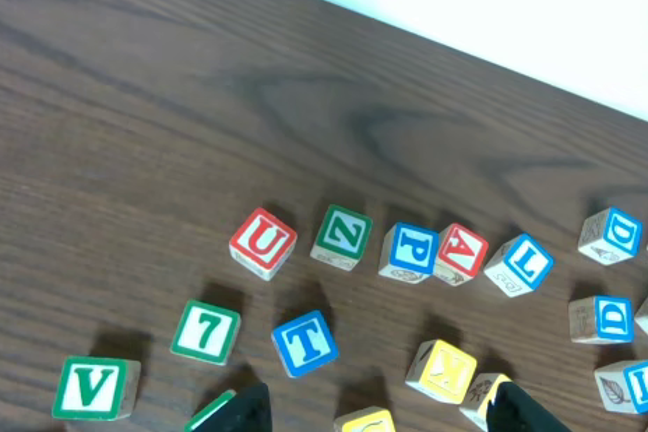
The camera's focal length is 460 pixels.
<question>Which way, right or left, must a person slide the green-lettered block at pixel (211, 323) in this image to put it in line with the gripper?
(A) left
(B) right</question>
<answer>B</answer>
<question>Horizontal direction for moving the green-lettered block at pixel (211, 323) to the yellow-faced cube at pixel (444, 365)? (left/right)
(A) right
(B) left</question>
<answer>A</answer>
<question>which direction does the small wooden cube at pixel (363, 428) need to be dragged to reach the green-lettered block at pixel (211, 323), right or left?
(A) left
(B) right</question>
<answer>A</answer>
<question>To get to the small wooden cube at pixel (363, 428), what vertical direction in the photo does the green-lettered block at pixel (211, 323) need to move in?
(A) down
(B) up</question>
<answer>A</answer>
<question>After the gripper moves 5.6 cm in its pointing direction, are the fingertips beyond the point level with the green-lettered block at pixel (211, 323)?
(A) No
(B) Yes</question>
<answer>A</answer>
